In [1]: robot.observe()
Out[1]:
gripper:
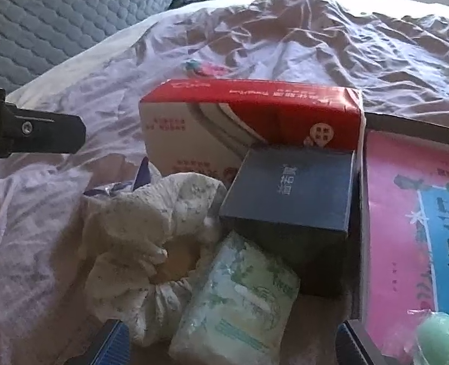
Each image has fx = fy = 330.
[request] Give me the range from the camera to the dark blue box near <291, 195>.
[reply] 18.7 cm
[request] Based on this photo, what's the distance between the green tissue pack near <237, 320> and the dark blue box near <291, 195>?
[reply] 7.6 cm
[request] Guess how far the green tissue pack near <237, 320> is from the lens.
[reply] 15.1 cm
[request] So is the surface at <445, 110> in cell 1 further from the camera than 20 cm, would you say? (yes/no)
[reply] yes
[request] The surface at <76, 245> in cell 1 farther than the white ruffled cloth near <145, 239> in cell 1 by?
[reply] 7.8 cm
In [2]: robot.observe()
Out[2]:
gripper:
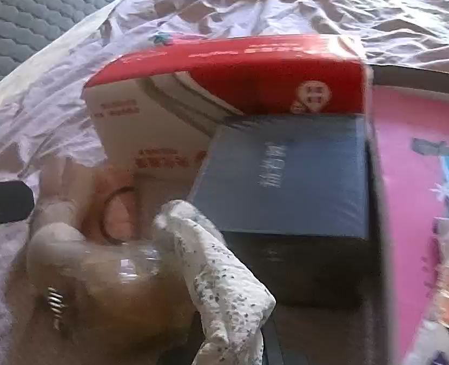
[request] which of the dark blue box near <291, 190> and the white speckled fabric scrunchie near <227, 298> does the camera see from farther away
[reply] the dark blue box
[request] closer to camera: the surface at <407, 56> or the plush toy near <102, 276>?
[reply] the plush toy near <102, 276>
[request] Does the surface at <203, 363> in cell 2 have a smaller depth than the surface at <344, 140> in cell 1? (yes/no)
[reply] yes
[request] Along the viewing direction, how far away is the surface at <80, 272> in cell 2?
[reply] 14.3 cm
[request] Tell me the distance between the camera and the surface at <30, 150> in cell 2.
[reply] 32.2 cm
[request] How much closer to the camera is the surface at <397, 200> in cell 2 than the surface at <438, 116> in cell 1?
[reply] 14.9 cm
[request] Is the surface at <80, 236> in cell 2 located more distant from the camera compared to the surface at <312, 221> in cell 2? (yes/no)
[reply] yes
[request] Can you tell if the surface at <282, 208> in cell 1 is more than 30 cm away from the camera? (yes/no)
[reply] no
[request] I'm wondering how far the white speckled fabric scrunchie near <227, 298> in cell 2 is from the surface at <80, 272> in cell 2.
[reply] 8.7 cm
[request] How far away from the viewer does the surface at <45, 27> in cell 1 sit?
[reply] 67.4 cm
